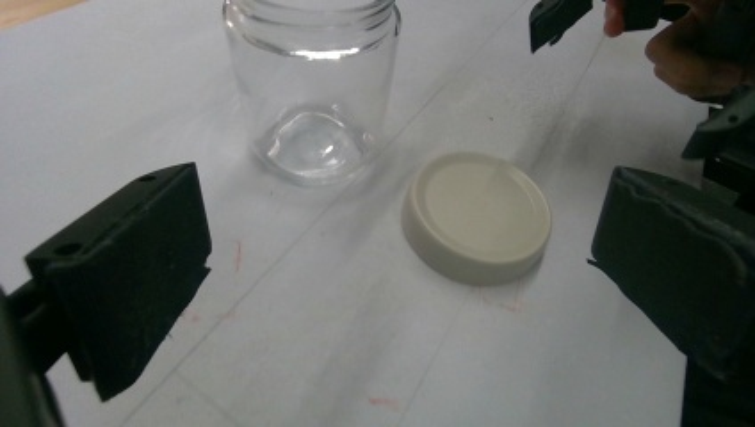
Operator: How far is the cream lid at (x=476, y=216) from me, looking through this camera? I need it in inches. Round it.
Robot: 8 inches
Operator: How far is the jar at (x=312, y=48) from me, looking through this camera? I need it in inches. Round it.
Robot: 7 inches
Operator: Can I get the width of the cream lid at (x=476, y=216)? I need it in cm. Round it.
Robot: 8 centimetres
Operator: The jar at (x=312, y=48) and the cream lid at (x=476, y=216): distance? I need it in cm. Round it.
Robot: 12 centimetres
